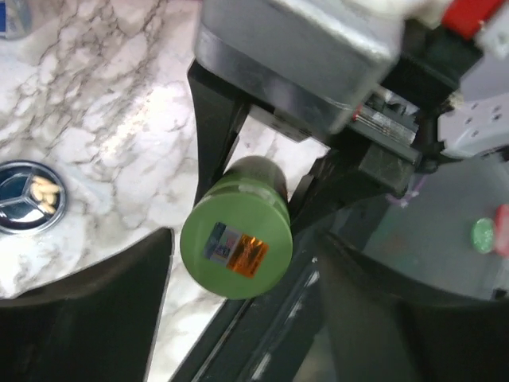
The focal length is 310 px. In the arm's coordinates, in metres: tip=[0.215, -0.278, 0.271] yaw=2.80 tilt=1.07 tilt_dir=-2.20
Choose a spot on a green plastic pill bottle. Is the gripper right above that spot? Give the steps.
Green plastic pill bottle: pixel (235, 236)
Where the gripper would land: (243, 234)
Offset right in the picture ≈ -0.010 m
Offset up in the picture ≈ -0.001 m
Picture right, in the arm's axes = (cos(yaw), sin(yaw)) = (cos(2.80), sin(2.80)) = (-0.942, 0.335)
Picture up, in the arm's axes = (-sin(yaw), cos(yaw)) = (-0.335, -0.942)
Move = offset right × picture right + offset up × picture up = -0.010 × (-0.942, 0.335) + (-0.001) × (-0.335, -0.942) = (0.010, -0.002) m
New position = tip + move = (0.215, -0.278) + (0.010, -0.002) = (0.225, -0.280) m
Distance to move = √(0.010² + (-0.002)²) = 0.010 m
Lined up (within 0.02 m)? 0.010 < 0.02, so yes
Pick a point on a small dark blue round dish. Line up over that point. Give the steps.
Small dark blue round dish: pixel (24, 216)
Where the gripper would land: (243, 234)
Offset right in the picture ≈ -0.128 m
Offset up in the picture ≈ 0.016 m
Picture right, in the arm's axes = (cos(yaw), sin(yaw)) = (cos(2.80), sin(2.80)) = (-0.942, 0.335)
Picture up, in the arm's axes = (-sin(yaw), cos(yaw)) = (-0.335, -0.942)
Move = offset right × picture right + offset up × picture up = -0.128 × (-0.942, 0.335) + 0.016 × (-0.335, -0.942) = (0.115, -0.058) m
New position = tip + move = (0.215, -0.278) + (0.115, -0.058) = (0.330, -0.336) m
Distance to move = √(0.115² + (-0.058)²) = 0.129 m
Already lined up (within 0.02 m)? 0.129 ≥ 0.02, so no
